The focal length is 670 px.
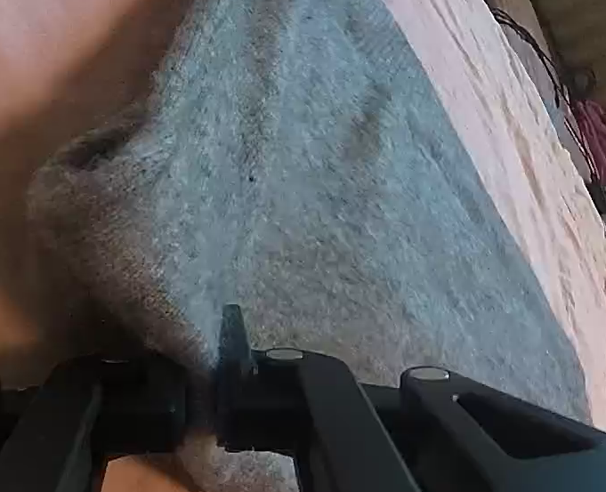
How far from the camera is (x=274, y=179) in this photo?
0.606 ft

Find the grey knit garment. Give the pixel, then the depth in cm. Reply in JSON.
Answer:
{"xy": [298, 152], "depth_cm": 19.9}

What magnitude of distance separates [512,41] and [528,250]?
68.9 centimetres

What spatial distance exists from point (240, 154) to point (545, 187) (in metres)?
0.500

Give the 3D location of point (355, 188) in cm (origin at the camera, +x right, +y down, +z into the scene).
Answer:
(1.7, -1.9, 21.9)

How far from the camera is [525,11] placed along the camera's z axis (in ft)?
3.946

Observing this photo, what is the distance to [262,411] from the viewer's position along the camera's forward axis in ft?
0.337

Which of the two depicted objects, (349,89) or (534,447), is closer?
(534,447)

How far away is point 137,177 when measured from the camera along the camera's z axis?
128 mm

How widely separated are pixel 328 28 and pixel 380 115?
0.039 meters

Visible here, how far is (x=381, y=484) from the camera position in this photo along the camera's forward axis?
0.072m

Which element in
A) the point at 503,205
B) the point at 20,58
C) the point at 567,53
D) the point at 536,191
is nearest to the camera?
the point at 20,58

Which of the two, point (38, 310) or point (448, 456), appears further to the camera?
point (38, 310)

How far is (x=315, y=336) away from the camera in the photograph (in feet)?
0.589

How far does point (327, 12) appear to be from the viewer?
24.6 cm

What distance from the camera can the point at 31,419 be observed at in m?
0.080

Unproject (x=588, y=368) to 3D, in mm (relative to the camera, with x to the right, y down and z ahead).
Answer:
(259, 115, 556)

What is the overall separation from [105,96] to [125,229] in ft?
0.164
